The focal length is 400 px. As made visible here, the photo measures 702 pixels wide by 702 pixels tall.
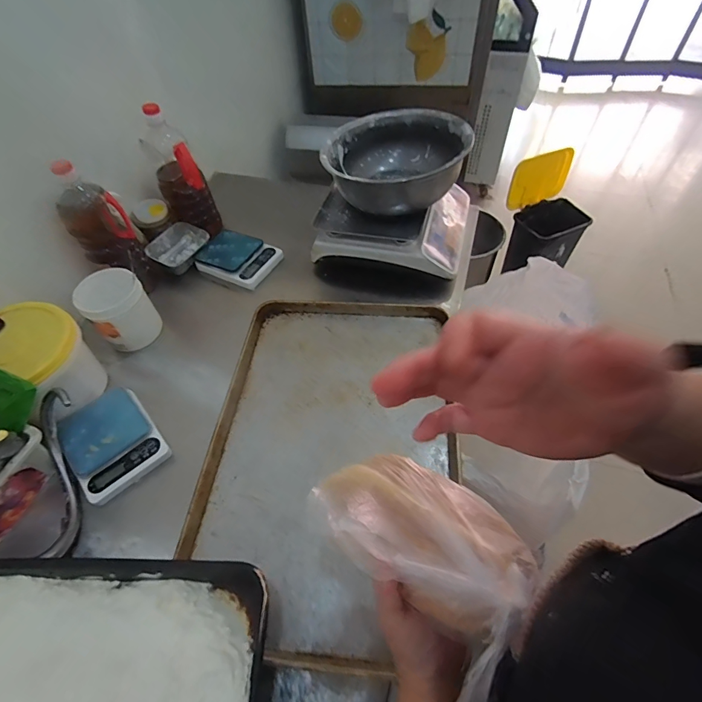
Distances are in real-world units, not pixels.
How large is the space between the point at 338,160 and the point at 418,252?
0.297m

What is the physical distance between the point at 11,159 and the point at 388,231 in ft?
2.582

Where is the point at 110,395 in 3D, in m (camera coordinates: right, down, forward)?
(-0.446, 0.082, 0.735)

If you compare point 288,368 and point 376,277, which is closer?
point 288,368

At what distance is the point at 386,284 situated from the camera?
939 mm

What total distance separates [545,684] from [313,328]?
652 mm

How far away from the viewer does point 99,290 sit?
0.746 m

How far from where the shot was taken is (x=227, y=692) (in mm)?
376

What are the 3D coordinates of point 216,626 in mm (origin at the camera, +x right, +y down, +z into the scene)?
(-141, 289, 416)

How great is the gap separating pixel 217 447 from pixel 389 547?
448mm

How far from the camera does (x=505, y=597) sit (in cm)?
28.9

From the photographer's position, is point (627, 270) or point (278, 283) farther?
point (627, 270)

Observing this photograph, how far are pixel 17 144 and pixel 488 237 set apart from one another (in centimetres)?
186.0

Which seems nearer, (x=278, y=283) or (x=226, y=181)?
(x=278, y=283)

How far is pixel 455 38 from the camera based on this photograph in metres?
1.395

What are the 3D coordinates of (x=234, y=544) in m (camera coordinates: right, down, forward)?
(-0.173, 0.287, 0.588)

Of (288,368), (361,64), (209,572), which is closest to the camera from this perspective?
(209,572)

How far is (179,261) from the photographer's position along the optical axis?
0.980m

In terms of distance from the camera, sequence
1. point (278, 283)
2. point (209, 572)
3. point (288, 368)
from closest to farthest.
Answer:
point (209, 572)
point (288, 368)
point (278, 283)

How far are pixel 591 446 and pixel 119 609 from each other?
19.47 inches

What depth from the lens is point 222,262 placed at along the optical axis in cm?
92.1

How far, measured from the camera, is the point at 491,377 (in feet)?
0.711

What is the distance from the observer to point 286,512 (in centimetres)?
62.4
